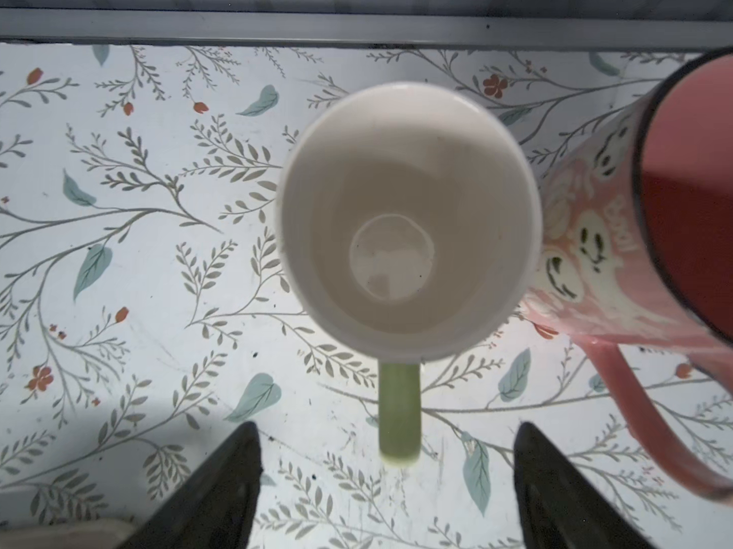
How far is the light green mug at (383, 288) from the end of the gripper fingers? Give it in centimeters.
10.4
